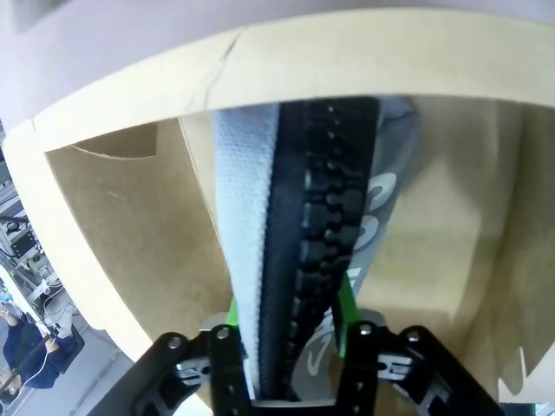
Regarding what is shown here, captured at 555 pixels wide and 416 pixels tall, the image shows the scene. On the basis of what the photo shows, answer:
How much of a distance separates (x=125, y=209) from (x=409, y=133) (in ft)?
0.45

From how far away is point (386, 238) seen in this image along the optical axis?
0.542 ft

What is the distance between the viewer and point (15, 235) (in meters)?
1.31

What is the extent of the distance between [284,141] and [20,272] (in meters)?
2.15

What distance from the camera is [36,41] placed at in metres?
0.18

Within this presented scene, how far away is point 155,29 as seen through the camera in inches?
5.86

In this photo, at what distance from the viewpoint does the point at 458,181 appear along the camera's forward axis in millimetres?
132

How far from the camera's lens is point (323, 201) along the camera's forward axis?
8.9cm

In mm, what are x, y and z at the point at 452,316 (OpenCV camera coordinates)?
(115, 68, 178)

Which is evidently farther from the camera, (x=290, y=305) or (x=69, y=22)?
(x=69, y=22)

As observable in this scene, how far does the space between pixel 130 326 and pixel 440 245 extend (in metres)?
0.19

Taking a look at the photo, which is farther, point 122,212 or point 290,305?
point 122,212

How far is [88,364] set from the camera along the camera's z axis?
256.6 centimetres

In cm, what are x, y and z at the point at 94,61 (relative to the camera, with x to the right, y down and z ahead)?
(-13.0, -10.7, 17.6)

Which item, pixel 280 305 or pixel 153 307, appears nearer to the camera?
pixel 280 305

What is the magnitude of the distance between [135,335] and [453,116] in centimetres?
21.9

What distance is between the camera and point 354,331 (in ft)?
0.32

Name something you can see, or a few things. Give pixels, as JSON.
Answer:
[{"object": "grey pouch", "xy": [295, 216]}]
